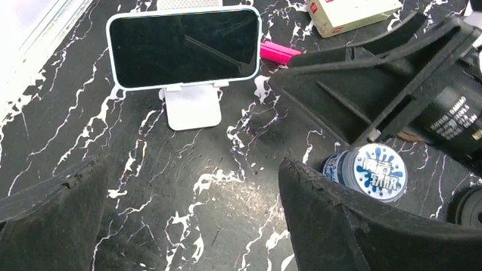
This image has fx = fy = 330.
| the phone size along longest axis | 149 mm. |
| the phone width, estimated | 73 mm. |
| camera range to the round blue-and-white tin | 346 mm. |
